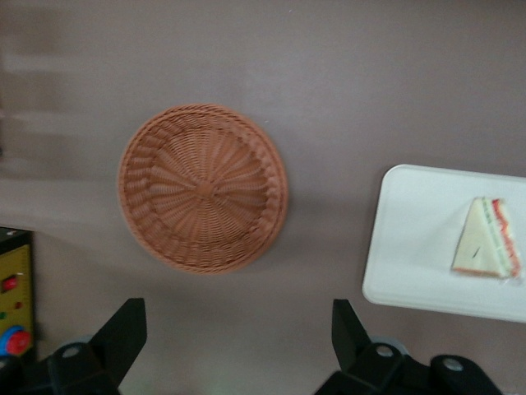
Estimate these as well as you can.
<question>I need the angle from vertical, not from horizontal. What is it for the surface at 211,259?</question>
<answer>Roughly 39°.</answer>
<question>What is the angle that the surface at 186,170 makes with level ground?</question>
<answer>Roughly 1°.</answer>
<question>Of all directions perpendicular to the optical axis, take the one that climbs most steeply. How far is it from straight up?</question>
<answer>Roughly 79°.</answer>
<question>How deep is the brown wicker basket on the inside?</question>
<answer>Roughly 5 cm.</answer>
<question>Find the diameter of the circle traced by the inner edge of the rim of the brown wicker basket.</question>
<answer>Roughly 27 cm.</answer>
